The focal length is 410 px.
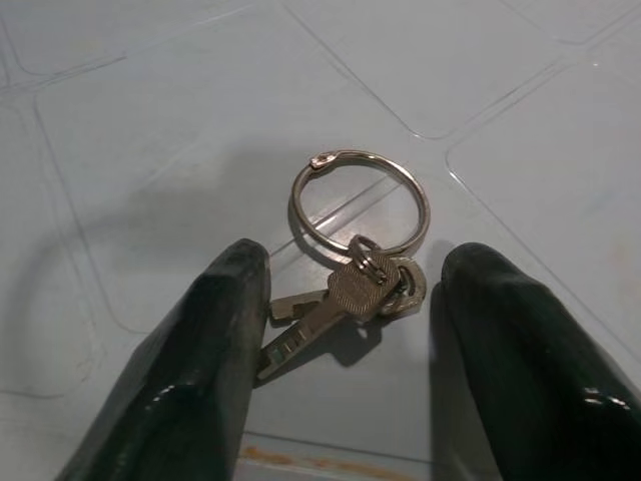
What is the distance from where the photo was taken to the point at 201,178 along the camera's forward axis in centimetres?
12.6

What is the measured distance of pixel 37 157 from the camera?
0.415 feet

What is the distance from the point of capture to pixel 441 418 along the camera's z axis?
9.3cm

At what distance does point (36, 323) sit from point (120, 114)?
2.90 inches

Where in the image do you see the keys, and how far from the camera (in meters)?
[346, 291], 0.090 meters

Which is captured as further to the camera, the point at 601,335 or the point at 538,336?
the point at 601,335

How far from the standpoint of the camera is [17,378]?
0.301ft

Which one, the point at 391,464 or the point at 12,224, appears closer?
the point at 391,464

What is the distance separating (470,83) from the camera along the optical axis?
15.6 centimetres

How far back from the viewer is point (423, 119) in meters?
0.14

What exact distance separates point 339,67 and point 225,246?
0.09 metres

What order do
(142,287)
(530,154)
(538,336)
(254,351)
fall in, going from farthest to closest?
(530,154)
(142,287)
(254,351)
(538,336)

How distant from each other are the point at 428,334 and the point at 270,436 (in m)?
0.04

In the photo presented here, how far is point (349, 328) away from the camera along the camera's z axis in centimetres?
10.4

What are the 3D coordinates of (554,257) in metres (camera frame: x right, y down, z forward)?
(0.067, 0.005, 0.118)

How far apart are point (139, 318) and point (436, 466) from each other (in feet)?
0.25

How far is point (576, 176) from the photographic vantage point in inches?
5.30

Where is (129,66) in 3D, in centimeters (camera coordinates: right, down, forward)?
(-7.1, -6.3, 15.0)

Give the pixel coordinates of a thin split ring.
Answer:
(361, 205)
